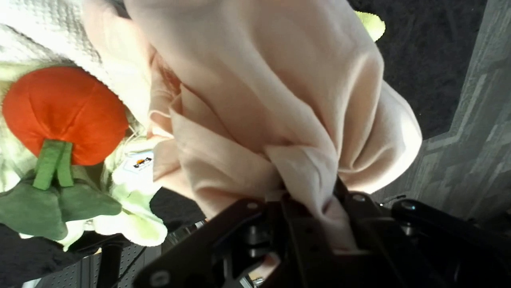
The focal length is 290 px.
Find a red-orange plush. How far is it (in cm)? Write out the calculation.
Position in the image: (61, 106)
Edge pixels: (32, 151), (97, 80)
Apparent span = √((97 - 32)² + (151 - 80)²) = 96 px
Actual span ≈ 7.2 cm
Distance from the camera = focal length · actual span / apparent span = 290 · 7.2 / 96 = 21.8 cm
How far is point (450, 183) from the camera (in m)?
2.160
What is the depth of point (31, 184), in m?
0.217
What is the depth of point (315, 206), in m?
0.116
